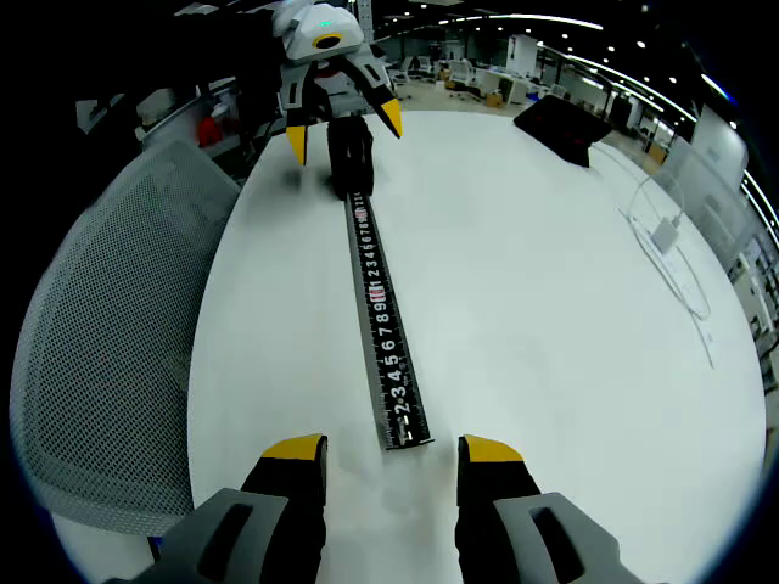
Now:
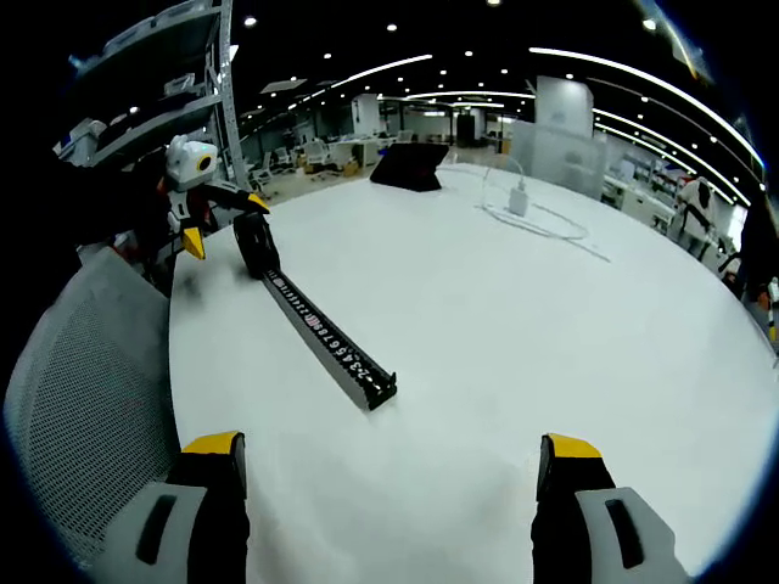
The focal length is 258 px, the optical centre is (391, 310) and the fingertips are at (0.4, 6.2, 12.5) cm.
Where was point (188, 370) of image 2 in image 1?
[226, 290]
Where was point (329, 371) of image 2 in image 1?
[365, 361]
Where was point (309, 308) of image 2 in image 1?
[381, 272]
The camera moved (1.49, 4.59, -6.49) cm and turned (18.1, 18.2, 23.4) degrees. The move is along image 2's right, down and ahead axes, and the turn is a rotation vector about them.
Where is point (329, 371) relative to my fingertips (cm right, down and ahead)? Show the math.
Same point in image 1: (365, 361)
Lens distortion: small
Without the rotation = (365, 361) rotated by (-18.1, -18.2, -23.4) degrees = (316, 488)
Parallax in y = 488 − 371 = 117 px
Pixels from centre = 488 − 310 = 178 px
Depth = (focal length × move down − pixels from centre × move ahead) / parallax = (258 × 4.59 − 178 × (-6.49)) / 117 = (1184.22 − (-1155.22)) / 117 = 2339.44 / 117 = 20.0 cm
Right of the camera ≈ -5.1 cm
Down from the camera ≈ 5.0 cm
Offset = (right, down, depth) − fingertips = (-5.1, 5.0, 20.0) − (0.4, 6.2, 12.5) = (-5.5, -1.2, 7.5) cm
Between the fingers? no
